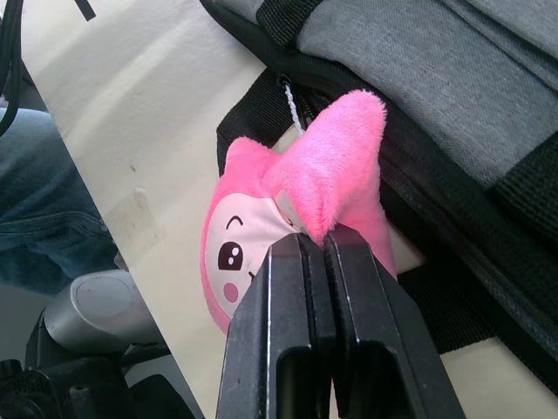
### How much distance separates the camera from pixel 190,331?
That's 18.1cm.

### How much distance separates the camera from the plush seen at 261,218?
That's 10.9cm.

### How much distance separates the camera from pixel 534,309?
That's 10.3cm.

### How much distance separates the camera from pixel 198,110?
That's 21.0cm.

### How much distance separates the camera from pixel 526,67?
That's 9.9cm.

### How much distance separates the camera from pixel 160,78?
That's 22.8cm.

